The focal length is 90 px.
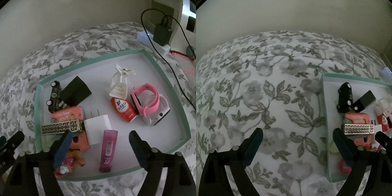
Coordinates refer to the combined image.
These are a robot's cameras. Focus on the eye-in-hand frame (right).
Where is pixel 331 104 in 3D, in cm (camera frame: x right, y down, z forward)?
(8.4, 1.4, 19.5)

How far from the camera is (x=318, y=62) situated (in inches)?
9.86

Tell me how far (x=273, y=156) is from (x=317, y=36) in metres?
0.462

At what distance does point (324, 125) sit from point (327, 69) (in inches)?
6.19

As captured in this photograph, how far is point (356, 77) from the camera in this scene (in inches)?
7.83

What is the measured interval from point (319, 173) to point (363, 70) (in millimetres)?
339

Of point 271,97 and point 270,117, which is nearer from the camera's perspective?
point 270,117

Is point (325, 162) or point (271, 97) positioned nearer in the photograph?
point (325, 162)

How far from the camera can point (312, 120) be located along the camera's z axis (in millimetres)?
183

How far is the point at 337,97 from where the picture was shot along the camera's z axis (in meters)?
0.203

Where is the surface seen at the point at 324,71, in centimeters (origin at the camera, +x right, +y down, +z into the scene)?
(8.3, -7.6, 24.3)

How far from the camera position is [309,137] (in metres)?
0.168

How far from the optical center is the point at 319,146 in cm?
15.8

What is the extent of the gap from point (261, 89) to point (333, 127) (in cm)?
18.6

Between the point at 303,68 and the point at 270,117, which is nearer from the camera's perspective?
the point at 270,117

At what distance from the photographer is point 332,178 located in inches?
4.71

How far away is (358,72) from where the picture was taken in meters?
0.247

